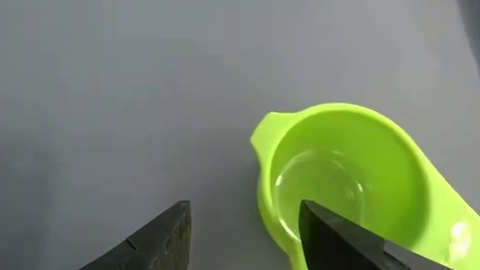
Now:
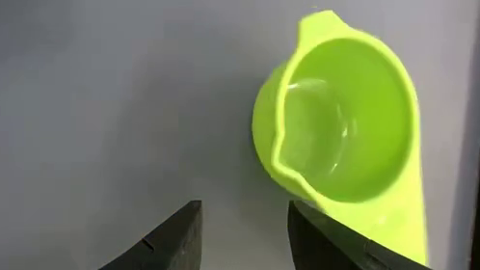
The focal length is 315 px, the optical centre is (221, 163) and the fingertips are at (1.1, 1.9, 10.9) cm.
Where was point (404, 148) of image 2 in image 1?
[420, 184]
